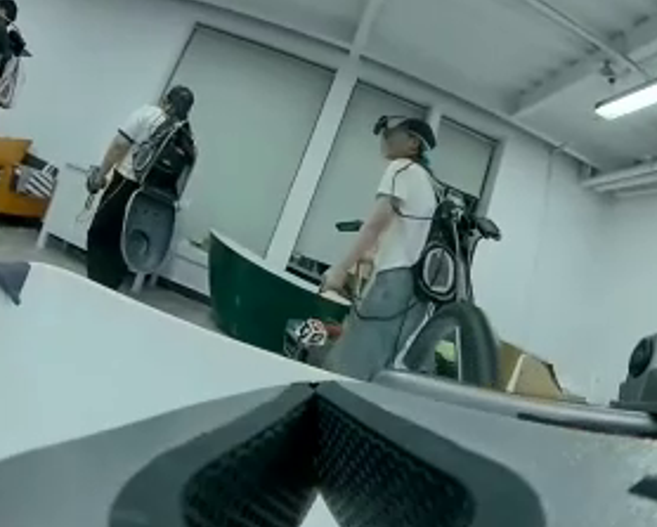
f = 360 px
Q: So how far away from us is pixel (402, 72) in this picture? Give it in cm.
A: 328.4 cm
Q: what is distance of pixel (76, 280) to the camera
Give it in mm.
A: 774 mm
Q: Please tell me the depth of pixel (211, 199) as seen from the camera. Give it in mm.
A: 3238 mm
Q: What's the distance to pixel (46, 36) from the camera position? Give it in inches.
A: 105.8 in
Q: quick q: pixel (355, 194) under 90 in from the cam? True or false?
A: false
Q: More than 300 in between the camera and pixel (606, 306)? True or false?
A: false
